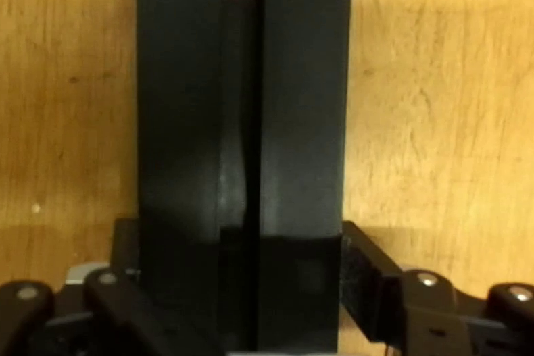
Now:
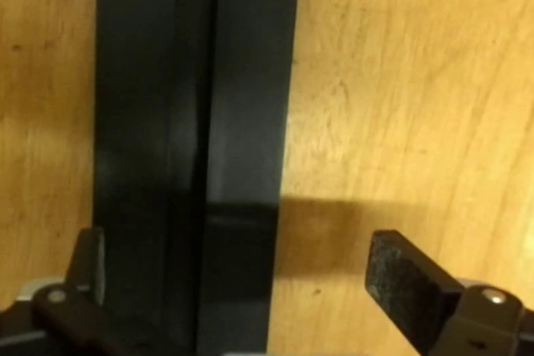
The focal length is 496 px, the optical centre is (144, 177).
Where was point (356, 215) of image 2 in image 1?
[451, 233]
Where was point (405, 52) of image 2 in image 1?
[488, 54]
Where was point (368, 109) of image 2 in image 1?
[454, 118]
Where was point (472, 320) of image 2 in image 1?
on the gripper
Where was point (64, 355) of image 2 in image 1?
on the gripper
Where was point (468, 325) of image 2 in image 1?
on the gripper
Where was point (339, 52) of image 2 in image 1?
[417, 59]
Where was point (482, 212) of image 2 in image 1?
out of view
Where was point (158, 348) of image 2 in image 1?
on the gripper
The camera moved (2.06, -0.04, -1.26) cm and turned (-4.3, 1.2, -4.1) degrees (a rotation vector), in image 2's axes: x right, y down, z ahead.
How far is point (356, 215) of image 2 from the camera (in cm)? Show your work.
Same point in image 1: (451, 233)
Lens distortion: small
Without the rotation = (451, 233) rotated by (4.3, -1.2, 4.1) degrees = (431, 216)
Parallax in x = 431 − 356 = 75 px
Pixels from centre = 431 − 144 = 287 px
Depth = (focal length × move right − pixels from centre × move ahead) ÷ parallax = (496 × 2.06 − 287 × (-1.26)) ÷ 75 = (1021.76 − (-361.62)) ÷ 75 = 1383.38 ÷ 75 = 18.4 cm
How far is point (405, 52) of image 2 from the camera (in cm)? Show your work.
Same point in image 1: (488, 54)
Lens distortion: small
Without the rotation = (488, 54) rotated by (4.3, -1.2, 4.1) degrees = (489, 41)
Parallax in x = 489 − 405 = 84 px
Pixels from centre = 489 − 144 = 345 px
Depth = (focal length × move right − pixels from centre × move ahead) ÷ parallax = (496 × 2.06 − 345 × (-1.26)) ÷ 84 = (1021.76 − (-434.7)) ÷ 84 = 1456.46 ÷ 84 = 17.3 cm
